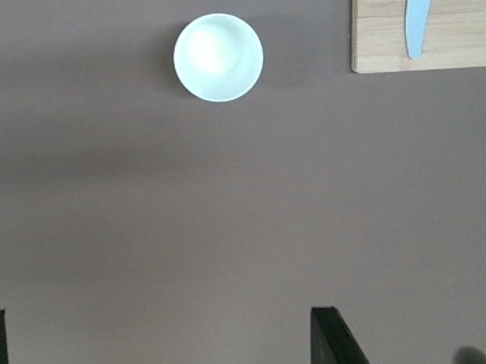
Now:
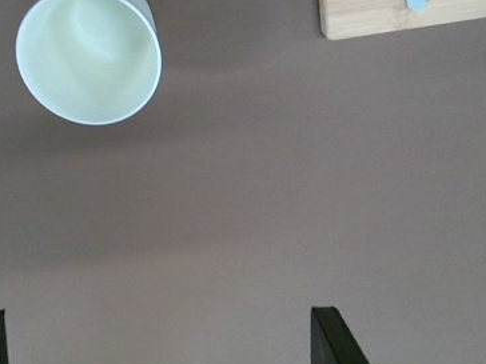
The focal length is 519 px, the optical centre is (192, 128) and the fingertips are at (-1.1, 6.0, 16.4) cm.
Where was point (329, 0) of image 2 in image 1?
[359, 47]
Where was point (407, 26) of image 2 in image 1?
[408, 68]
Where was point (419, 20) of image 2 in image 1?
[416, 65]
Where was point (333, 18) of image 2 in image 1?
[360, 58]
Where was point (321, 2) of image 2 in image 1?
[353, 48]
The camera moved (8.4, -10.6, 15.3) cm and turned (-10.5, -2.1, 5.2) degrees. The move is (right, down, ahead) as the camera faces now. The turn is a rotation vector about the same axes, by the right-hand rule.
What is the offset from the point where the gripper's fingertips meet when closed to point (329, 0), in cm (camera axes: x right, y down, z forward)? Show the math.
In image 1: (359, 47)
Lens distortion: small
With the camera's turn undone = (359, 47) rotated by (10.5, 2.1, -5.2) degrees = (376, -73)
Parallax in y = -73 - 0 = -73 px
Pixels from centre = -73 - 128 = -201 px
Depth = (focal length * move down - pixels from centre * move ahead) / parallax = (519 * (-10.6) - (-201) * 15.3) / (-73) = (-5501.4 - (-3075.3)) / (-73) = -2426.1 / (-73) = 33.2 cm
Right of the camera = (x - centre x) * depth / focal length = (329 - 192) * 33.2 / 519 = 8.8 cm
Down from the camera = (y - centre y) * depth / focal length = (0 - 128) * 33.2 / 519 = -8.2 cm
Offset = (right, down, depth) - fingertips = (8.8, -8.2, 33.2) - (-1.1, 6.0, 16.4) = (9.9, -14.2, 16.8) cm
Between the fingers? no
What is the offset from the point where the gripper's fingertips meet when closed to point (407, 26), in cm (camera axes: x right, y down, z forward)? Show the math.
In image 1: (408, 68)
Lens distortion: small
With the camera's turn undone = (408, 68) rotated by (10.5, 2.1, -5.2) degrees = (429, -55)
Parallax in y = -55 - 26 = -81 px
Pixels from centre = -55 - 128 = -183 px
Depth = (focal length * move down - pixels from centre * move ahead) / parallax = (519 * (-10.6) - (-183) * 15.3) / (-81) = (-5501.4 - (-2799.9)) / (-81) = -2701.5 / (-81) = 33.4 cm
Right of the camera ≈ 13.9 cm
Down from the camera ≈ -6.7 cm
Offset = (right, down, depth) - fingertips = (13.9, -6.7, 33.4) - (-1.1, 6.0, 16.4) = (15.0, -12.7, 17.0) cm
Between the fingers? no
